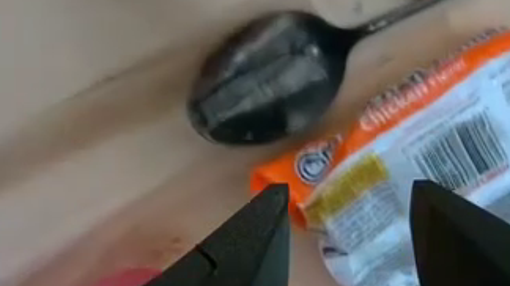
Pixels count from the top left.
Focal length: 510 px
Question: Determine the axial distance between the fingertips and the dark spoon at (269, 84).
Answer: For the fingertips to be even with the dark spoon at (269, 84), the arm must advance 69 mm.

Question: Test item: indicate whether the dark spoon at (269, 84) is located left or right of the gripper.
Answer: With respect to the fingers, the dark spoon at (269, 84) is located on the left.

